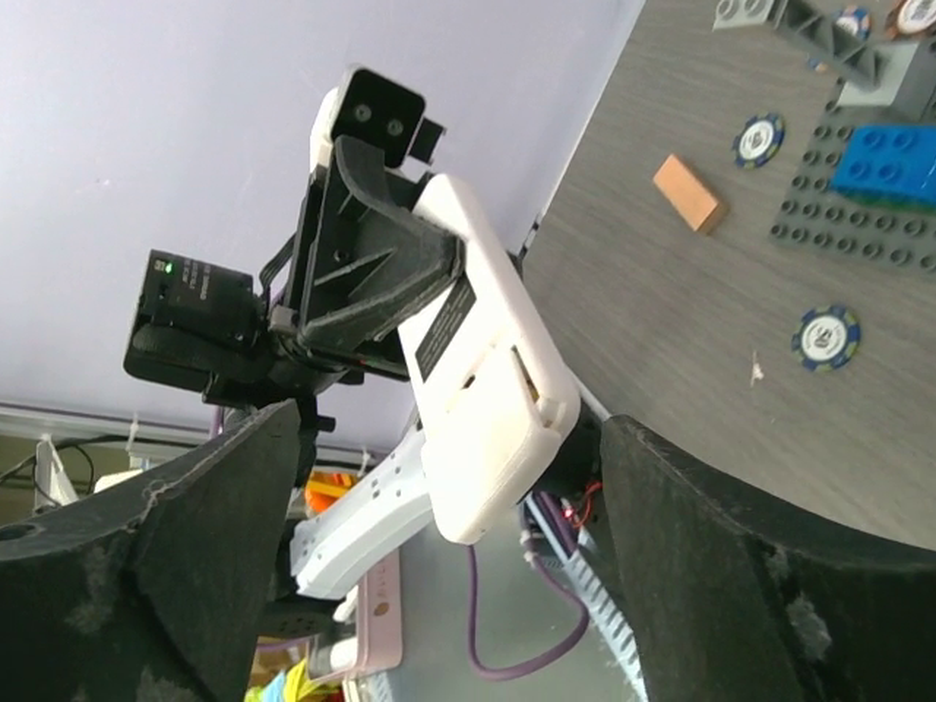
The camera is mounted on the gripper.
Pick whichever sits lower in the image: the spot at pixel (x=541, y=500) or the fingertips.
the spot at pixel (x=541, y=500)

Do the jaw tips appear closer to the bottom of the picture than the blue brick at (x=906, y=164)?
yes

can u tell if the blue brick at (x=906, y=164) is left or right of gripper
right

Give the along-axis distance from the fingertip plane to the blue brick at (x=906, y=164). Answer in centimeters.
18.4

